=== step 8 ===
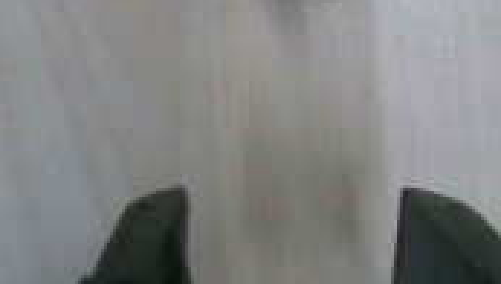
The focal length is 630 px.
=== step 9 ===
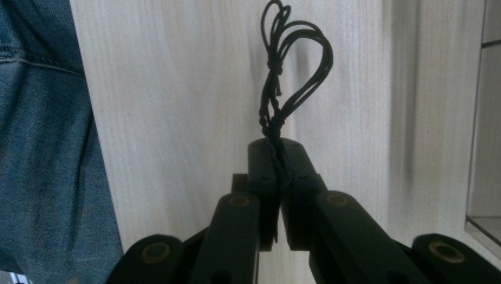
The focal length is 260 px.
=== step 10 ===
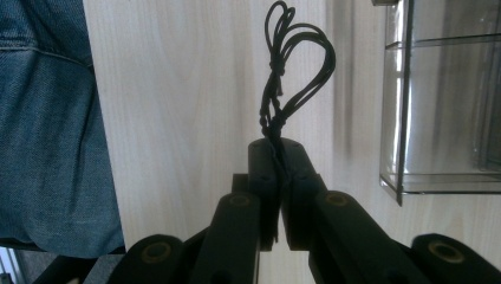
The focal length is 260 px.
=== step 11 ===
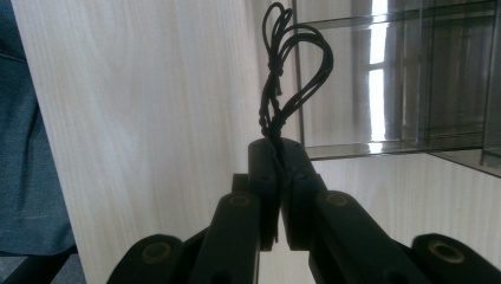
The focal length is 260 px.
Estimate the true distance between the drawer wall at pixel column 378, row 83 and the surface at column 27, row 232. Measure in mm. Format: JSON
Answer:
{"value_mm": 330}
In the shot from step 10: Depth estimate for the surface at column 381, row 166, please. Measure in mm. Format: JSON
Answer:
{"value_mm": 184}
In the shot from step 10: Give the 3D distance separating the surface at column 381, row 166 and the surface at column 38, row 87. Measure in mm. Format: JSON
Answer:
{"value_mm": 288}
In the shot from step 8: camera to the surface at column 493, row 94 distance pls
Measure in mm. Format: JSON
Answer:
{"value_mm": 126}
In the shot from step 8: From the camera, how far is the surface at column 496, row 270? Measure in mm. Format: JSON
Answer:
{"value_mm": 74}
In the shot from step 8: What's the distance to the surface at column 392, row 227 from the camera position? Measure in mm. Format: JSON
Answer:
{"value_mm": 131}
